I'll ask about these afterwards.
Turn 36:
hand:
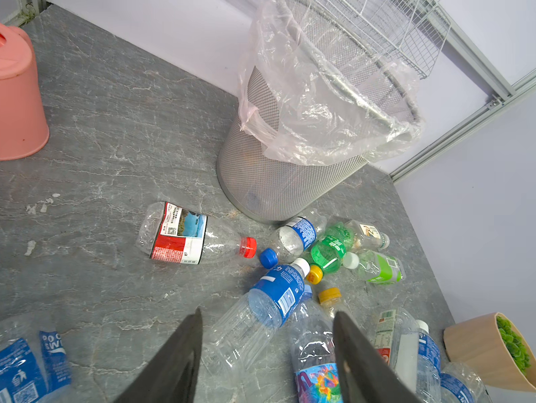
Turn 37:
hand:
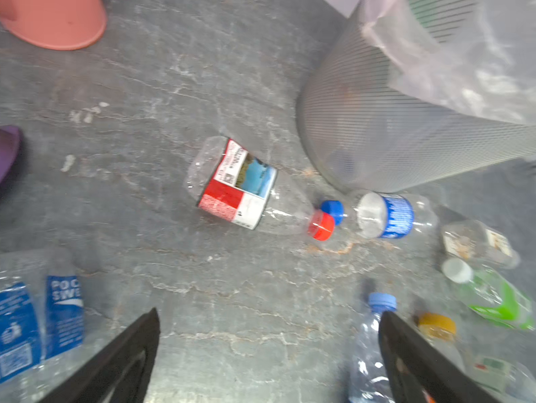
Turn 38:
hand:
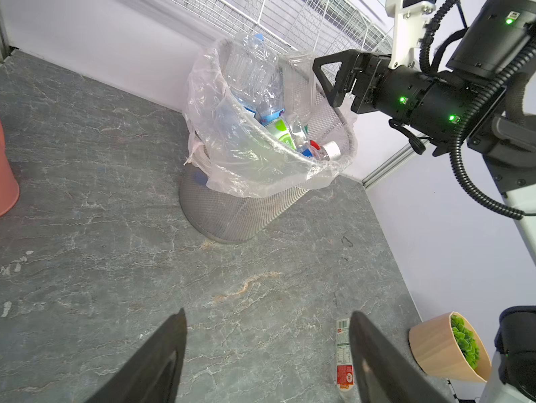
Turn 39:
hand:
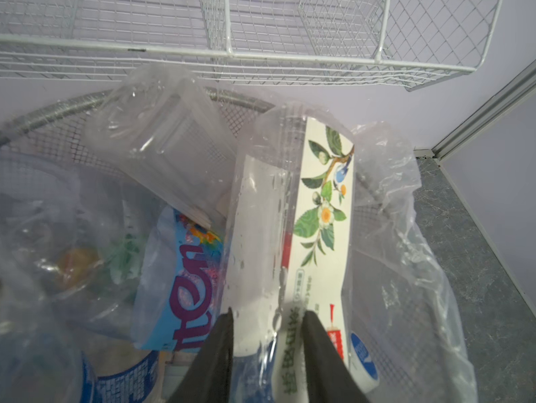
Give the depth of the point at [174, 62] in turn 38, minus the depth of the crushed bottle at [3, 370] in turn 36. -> 14.7 inches
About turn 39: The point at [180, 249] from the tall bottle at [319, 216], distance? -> approx. 3.6 inches
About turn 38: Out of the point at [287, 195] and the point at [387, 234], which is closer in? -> the point at [287, 195]
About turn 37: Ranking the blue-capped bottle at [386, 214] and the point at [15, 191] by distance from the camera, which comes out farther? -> the blue-capped bottle at [386, 214]
